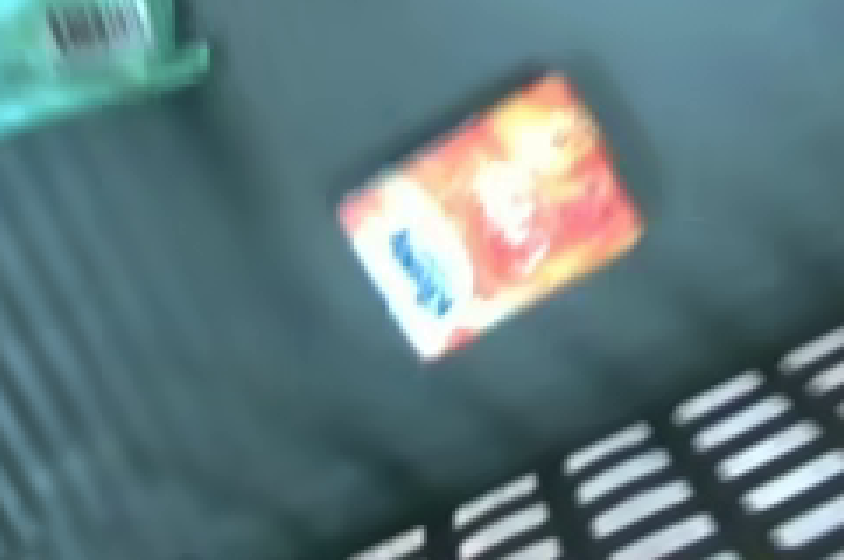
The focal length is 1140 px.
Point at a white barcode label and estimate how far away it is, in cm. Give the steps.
Location: (96, 26)
Endpoints: (50, 31), (147, 19)
Size in pixels = √((147 - 50)² + (31 - 19)²) = 98 px
Real size ≈ 2.6 cm
Distance = focal length · real size / size in pixels = 1140 · 2.6 / 98 = 30.2 cm
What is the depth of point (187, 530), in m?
0.350
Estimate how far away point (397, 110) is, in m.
0.344
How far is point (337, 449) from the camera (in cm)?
35.3
